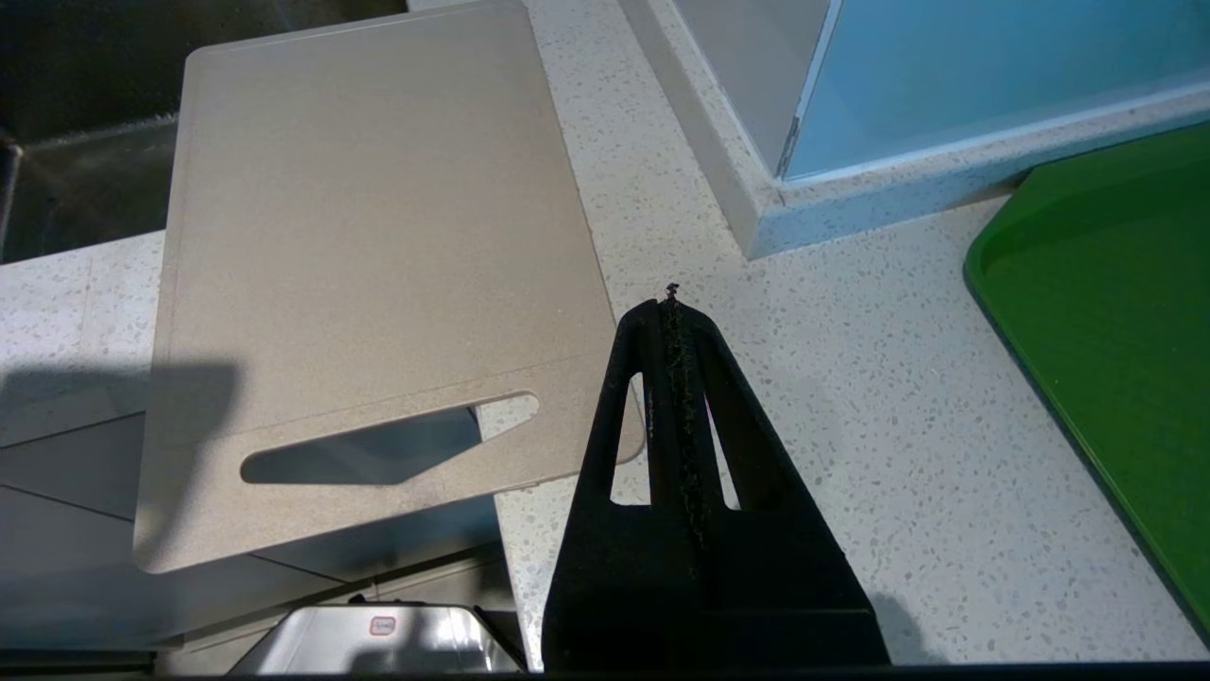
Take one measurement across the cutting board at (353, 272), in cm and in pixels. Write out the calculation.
True size: about 26.3 cm
Endpoints: (157, 316), (586, 220)
Size in pixels = sqrt((586 - 157)^2 + (316 - 220)^2) = 440 px
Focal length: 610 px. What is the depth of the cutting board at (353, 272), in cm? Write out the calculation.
Distance = focal length * true size / size in pixels = 610 * 26.3 / 440 = 36.5 cm
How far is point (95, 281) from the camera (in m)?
0.382
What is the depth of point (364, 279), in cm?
36.7
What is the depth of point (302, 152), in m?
0.419
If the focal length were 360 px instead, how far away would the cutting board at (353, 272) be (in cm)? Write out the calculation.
Distance = focal length * true size / size in pixels = 360 * 26.3 / 440 = 21.5 cm
